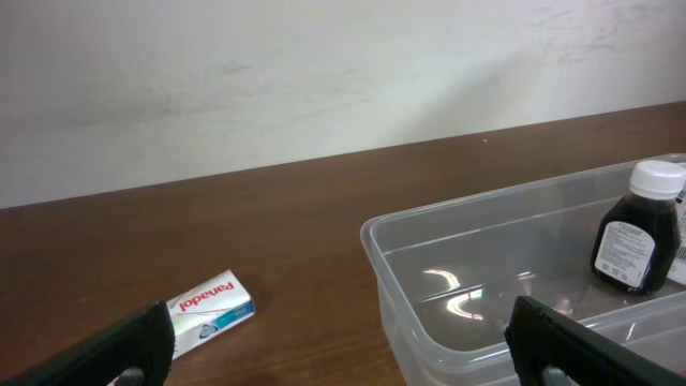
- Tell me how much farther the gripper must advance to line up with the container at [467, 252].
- 17.6 cm
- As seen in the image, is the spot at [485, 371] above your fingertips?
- no
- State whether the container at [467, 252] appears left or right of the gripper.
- right
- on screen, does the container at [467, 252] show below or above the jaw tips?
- above
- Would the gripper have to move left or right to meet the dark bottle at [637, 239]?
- right
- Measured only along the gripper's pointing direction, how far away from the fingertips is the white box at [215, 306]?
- 15.5 cm
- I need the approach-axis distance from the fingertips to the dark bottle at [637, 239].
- 16.2 cm
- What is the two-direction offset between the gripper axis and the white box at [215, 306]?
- left: 11.0 cm, then down: 14.6 cm
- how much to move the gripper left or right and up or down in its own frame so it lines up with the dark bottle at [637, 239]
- right: 23.6 cm, then down: 8.3 cm
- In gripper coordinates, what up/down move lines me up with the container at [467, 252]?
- down: 10.5 cm
